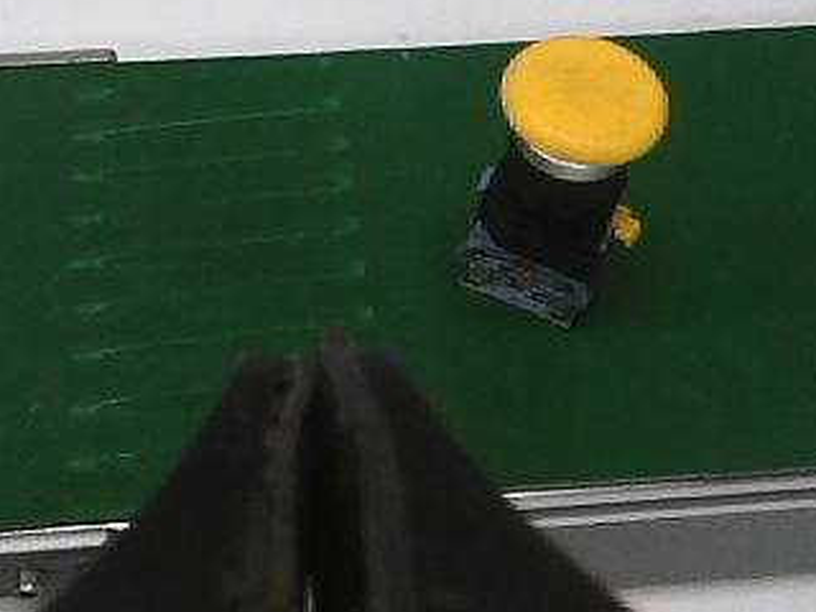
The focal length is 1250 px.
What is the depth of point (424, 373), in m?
0.327
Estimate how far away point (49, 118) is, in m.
0.374
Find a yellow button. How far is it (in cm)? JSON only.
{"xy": [585, 100], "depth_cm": 28.8}
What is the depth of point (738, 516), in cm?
31.9
